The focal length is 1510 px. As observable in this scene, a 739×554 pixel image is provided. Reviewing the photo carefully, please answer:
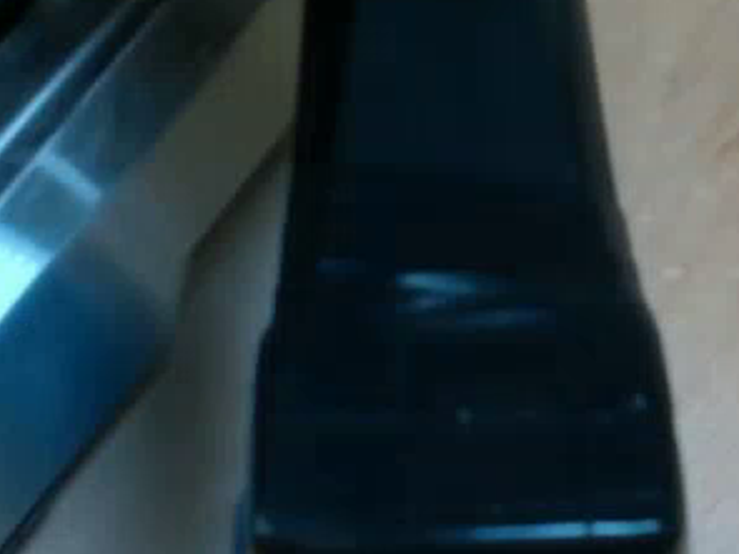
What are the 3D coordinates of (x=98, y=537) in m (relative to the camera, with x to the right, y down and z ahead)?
(-0.046, 0.045, 0.259)

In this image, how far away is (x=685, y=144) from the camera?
0.294 m

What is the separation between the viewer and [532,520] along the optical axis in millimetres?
88

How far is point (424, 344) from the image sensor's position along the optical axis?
94 mm

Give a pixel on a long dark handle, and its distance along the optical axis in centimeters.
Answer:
(447, 194), 10.1 centimeters

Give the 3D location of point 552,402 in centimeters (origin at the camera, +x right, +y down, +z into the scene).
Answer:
(1.1, 0.8, 9.2)

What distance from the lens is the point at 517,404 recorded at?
0.092 meters

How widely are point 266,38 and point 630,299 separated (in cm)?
16.1

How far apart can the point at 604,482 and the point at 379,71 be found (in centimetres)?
3.5

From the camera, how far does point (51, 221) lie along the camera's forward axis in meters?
0.226

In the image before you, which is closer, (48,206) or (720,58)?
(48,206)

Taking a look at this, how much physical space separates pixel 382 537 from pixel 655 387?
20 millimetres

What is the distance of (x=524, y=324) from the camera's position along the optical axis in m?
0.095

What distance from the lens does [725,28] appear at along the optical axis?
0.306 metres

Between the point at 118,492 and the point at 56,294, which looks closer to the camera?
the point at 56,294

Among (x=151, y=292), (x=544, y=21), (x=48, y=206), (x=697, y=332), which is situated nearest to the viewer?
(x=544, y=21)

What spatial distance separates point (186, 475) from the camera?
0.264 m
